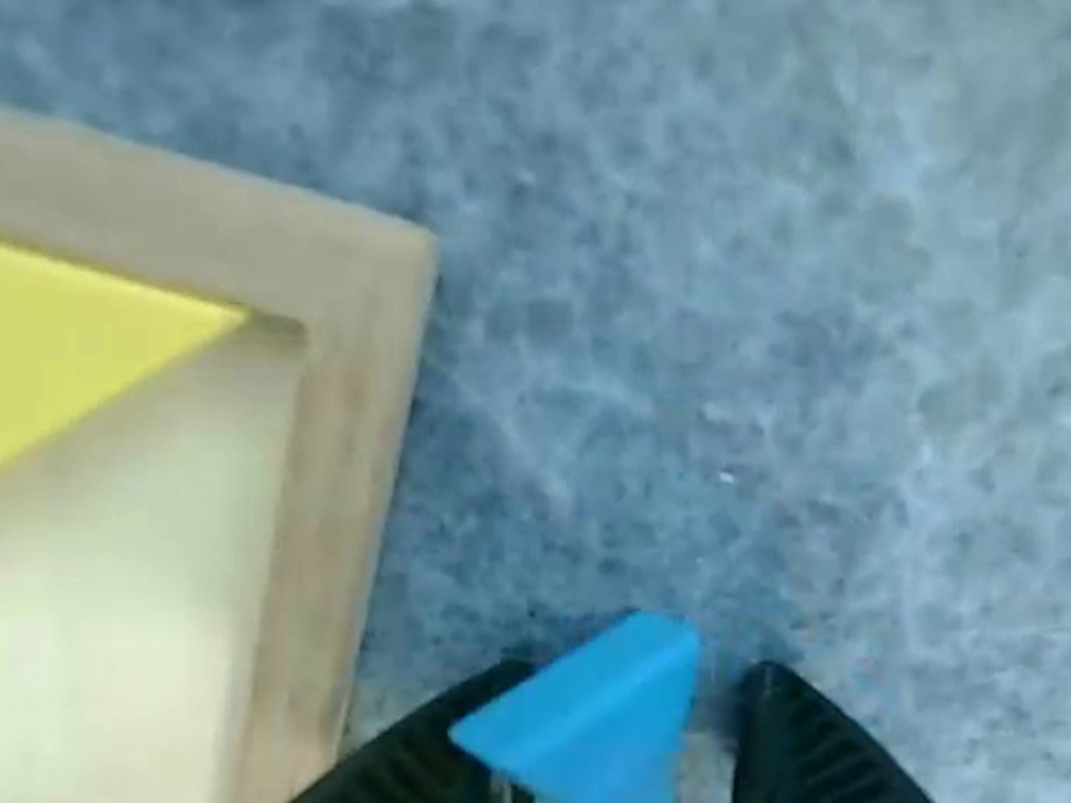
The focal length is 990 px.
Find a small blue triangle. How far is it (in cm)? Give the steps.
Location: (587, 735)
Edge pixels: (549, 802), (669, 618)
Apparent size = sqrt((669 - 549)^2 + (802 - 618)^2) = 220 px
Physical size ≈ 2.4 cm
Distance = focal length * physical size / apparent size = 990 * 2.4 / 220 = 10.8 cm
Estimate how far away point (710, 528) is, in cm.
10.9
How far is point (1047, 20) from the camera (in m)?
0.089
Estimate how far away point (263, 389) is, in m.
0.101
